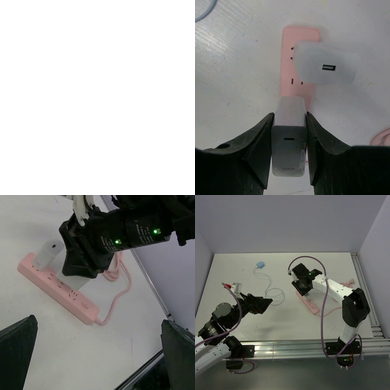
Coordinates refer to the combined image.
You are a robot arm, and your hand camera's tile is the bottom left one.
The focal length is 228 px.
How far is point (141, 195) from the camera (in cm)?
27.2
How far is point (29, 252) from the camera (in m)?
0.514
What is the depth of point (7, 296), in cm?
43.1
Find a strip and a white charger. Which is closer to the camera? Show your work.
Strip: pixel (61, 289), depth ~ 48.9 cm
White charger: pixel (47, 253), depth ~ 43.6 cm
Compare the depths: 43.6 < 48.9
Closer: white charger
